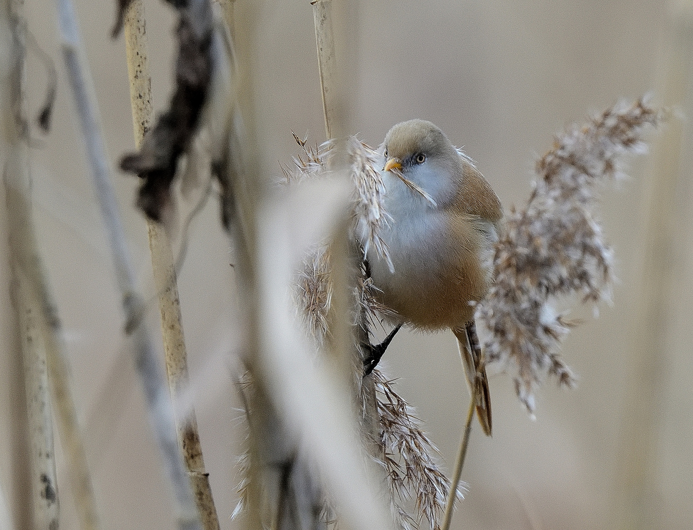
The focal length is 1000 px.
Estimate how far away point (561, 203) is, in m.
0.368
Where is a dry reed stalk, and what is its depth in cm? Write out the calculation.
Pixel: (28, 288)
Opposite edges: (7, 6), (44, 529)
Size in the image = √((44 − 7)² + (529 − 6)²) = 524 px
Physical size ≈ 19.3 cm
Distance from the camera = focal length × physical size / size in the image = 1000 × 19.3 / 524 = 36.8 cm
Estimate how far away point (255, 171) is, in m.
0.316
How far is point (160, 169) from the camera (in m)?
0.328
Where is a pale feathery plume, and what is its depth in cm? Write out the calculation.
Pixel: (556, 248)
Opposite edges: (517, 392), (620, 104)
Size in the image = √((620 − 517)² + (392 − 104)²) = 306 px
Physical size ≈ 11.3 cm
Distance from the camera = focal length × physical size / size in the image = 1000 × 11.3 / 306 = 36.9 cm
